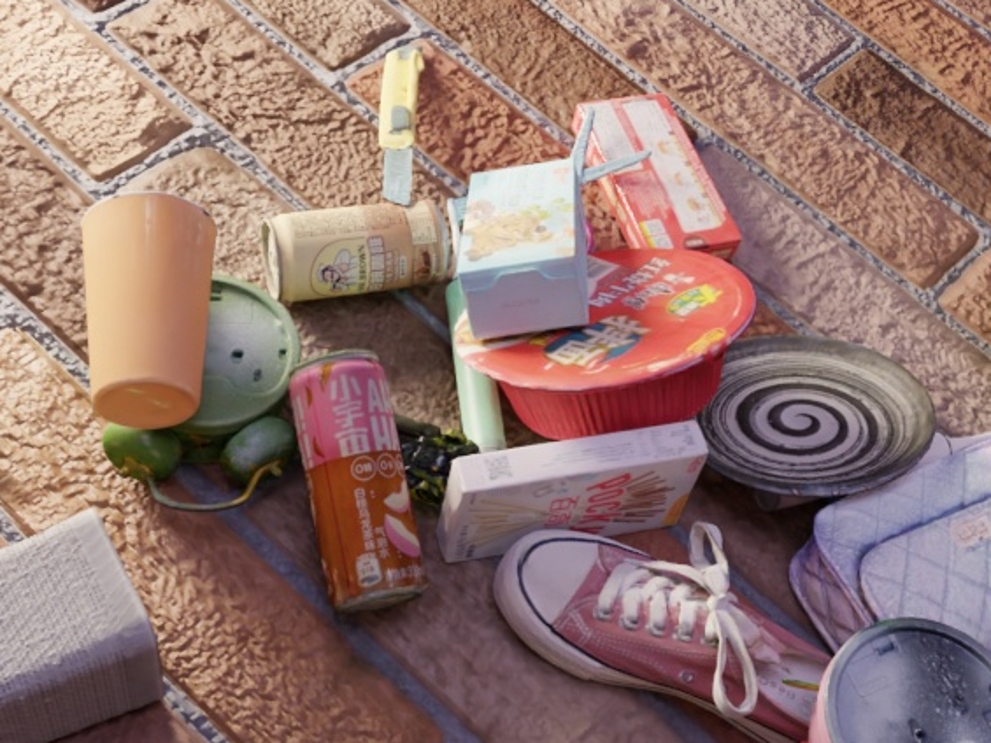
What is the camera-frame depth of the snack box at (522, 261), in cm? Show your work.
Edge pixels: (522, 165), (522, 335)
Actual size across the line of sight ≈ 11.1 cm
Size in pixels = 335 - 165 = 170 px
Focal length ≈ 1610 px
Distance from the camera = focal length × actual size / size in pixels = 1610 × 11.1 / 170 = 105.1 cm
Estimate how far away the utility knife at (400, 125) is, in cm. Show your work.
Edge pixels: (404, 45), (391, 202)
Actual size across the line of sight ≈ 11.3 cm
Size in pixels = √((404 - 391)² + (202 - 45)²) = 158 px
Distance from the camera = focal length × actual size / size in pixels = 1610 × 11.3 / 158 = 115.1 cm
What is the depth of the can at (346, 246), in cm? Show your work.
Edge pixels: (265, 261), (451, 236)
Actual size across the line of sight ≈ 12.5 cm
Size in pixels = √((451 - 265)² + (261 - 236)²) = 188 px
Distance from the camera = focal length × actual size / size in pixels = 1610 × 12.5 / 188 = 107.0 cm
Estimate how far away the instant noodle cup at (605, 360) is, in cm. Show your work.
Edge pixels: (455, 349), (755, 300)
Actual size across the line of sight ≈ 19.4 cm
Size in pixels = √((755 - 455)² + (349 - 300)²) = 304 px
Distance from the camera = focal length × actual size / size in pixels = 1610 × 19.4 / 304 = 102.7 cm
